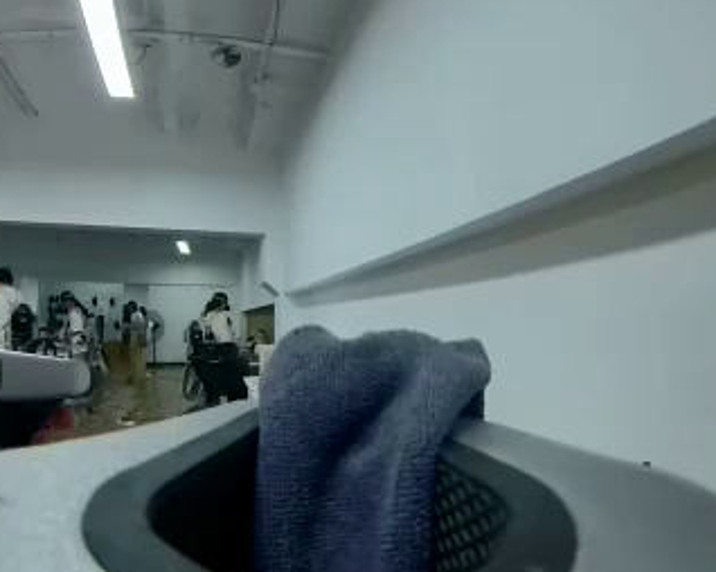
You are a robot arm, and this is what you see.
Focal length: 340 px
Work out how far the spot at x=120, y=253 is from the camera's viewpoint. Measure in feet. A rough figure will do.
14

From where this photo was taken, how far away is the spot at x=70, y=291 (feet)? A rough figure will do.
13

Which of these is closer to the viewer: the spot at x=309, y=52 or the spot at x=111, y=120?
spot at x=309, y=52

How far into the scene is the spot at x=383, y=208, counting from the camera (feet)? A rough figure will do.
5

